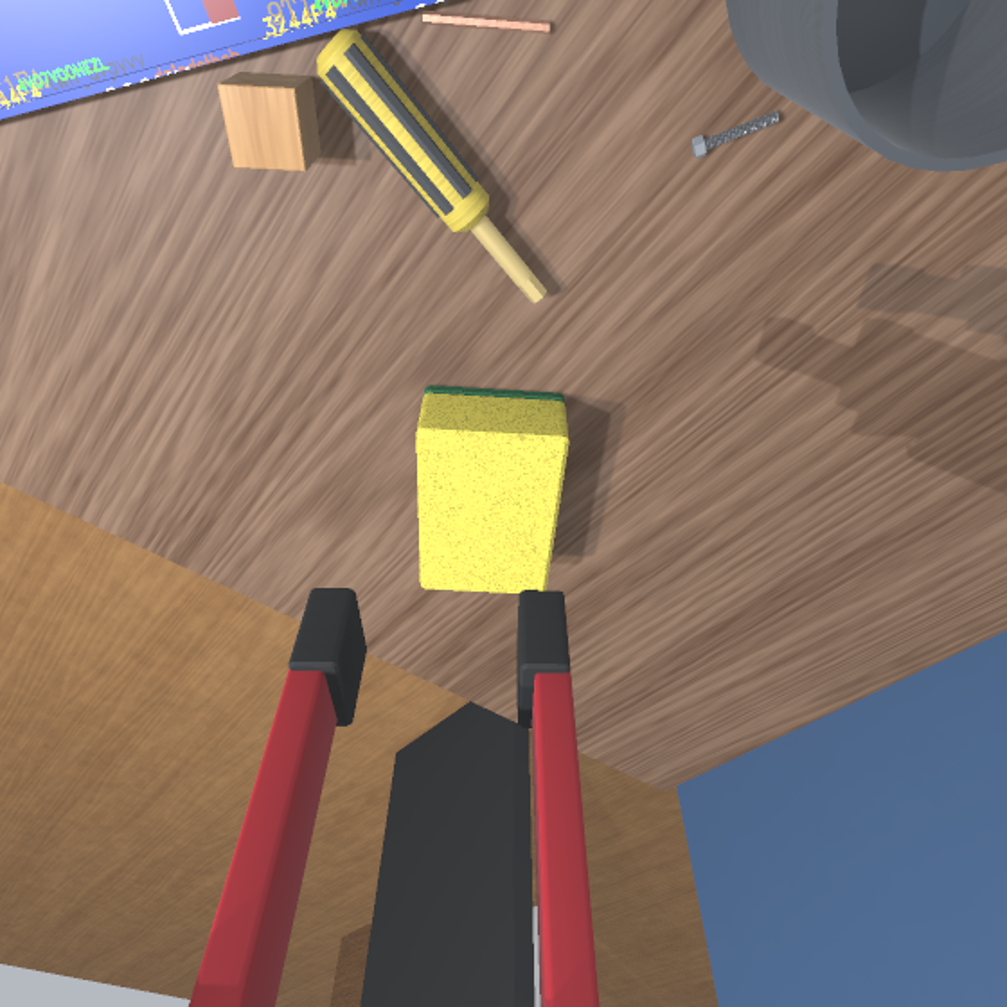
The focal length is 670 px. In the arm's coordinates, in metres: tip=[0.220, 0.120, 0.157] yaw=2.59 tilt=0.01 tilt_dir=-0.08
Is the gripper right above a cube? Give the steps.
Cube: pixel (270, 121)
Going straight down, the gripper lands at: (480, 233)
Error right in the picture ≈ -0.069 m
Error up in the picture ≈ 0.039 m
Picture right, in the arm's axes = (cos(yaw), sin(yaw)) = (cos(2.59), sin(2.59)) = (-0.852, 0.524)
Picture up, in the arm's axes = (-sin(yaw), cos(yaw)) = (-0.524, -0.852)
Move = error right · picture right + error up · picture up = -0.069 · (-0.852, 0.524) + 0.039 · (-0.524, -0.852) = (0.038, -0.069) m
Goal = tip + move = (0.220, 0.120) + (0.038, -0.069) = (0.258, 0.051) m
Distance to move = √(0.038² + (-0.069)²) = 0.079 m
Lined up (within 0.02 m)? 0.079 ≥ 0.02, so no
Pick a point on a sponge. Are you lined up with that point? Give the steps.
Sponge: pixel (490, 488)
Going straight down, the gripper lands at: (480, 233)
Error right in the picture ≈ 0.004 m
Error up in the picture ≈ -0.103 m
Picture right, in the arm's axes = (cos(yaw), sin(yaw)) = (cos(2.59), sin(2.59)) = (-0.852, 0.524)
Picture up, in the arm's axes = (-sin(yaw), cos(yaw)) = (-0.524, -0.852)
Move = error right · picture right + error up · picture up = 0.004 · (-0.852, 0.524) + (-0.103) · (-0.524, -0.852) = (0.051, 0.090) m
Goal = tip + move = (0.220, 0.120) + (0.051, 0.090) = (0.271, 0.210) m
Distance to move = √(0.051² + 0.090²) = 0.103 m
Lined up (within 0.02 m)? 0.103 ≥ 0.02, so no
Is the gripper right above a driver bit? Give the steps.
Driver bit: pixel (486, 22)
Going straight down, the gripper lands at: (480, 233)
Error right in the picture ≈ 0.002 m
Error up in the picture ≈ 0.063 m
Picture right, in the arm's axes = (cos(yaw), sin(yaw)) = (cos(2.59), sin(2.59)) = (-0.852, 0.524)
Picture up, in the arm's axes = (-sin(yaw), cos(yaw)) = (-0.524, -0.852)
Move = error right · picture right + error up · picture up = 0.002 · (-0.852, 0.524) + 0.063 · (-0.524, -0.852) = (-0.035, -0.053) m
Goal = tip + move = (0.220, 0.120) + (-0.035, -0.053) = (0.185, 0.067) m
Distance to move = √((-0.035)² + (-0.053)²) = 0.064 m
Lined up (within 0.02 m)? 0.064 ≥ 0.02, so no
